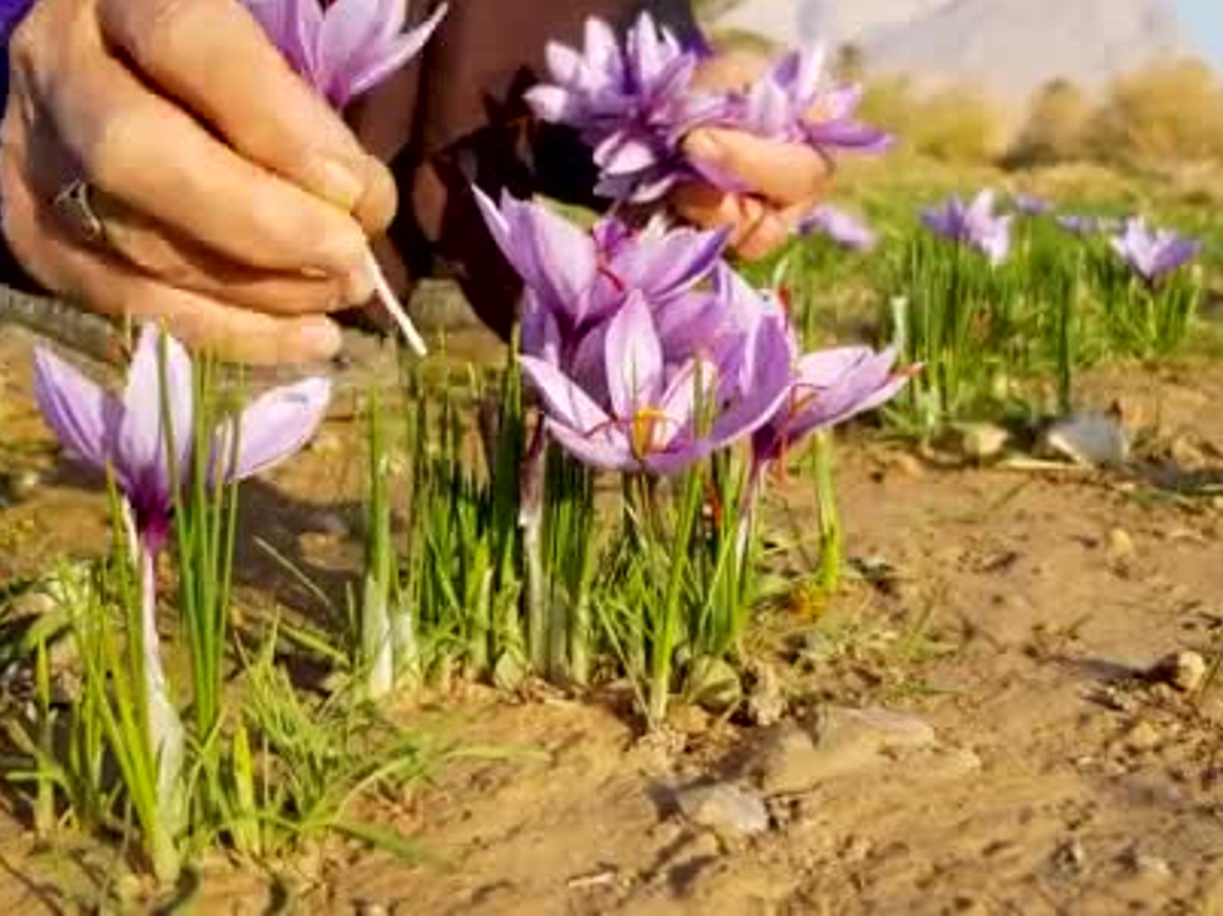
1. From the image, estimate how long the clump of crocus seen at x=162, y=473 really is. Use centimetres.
14.0 cm
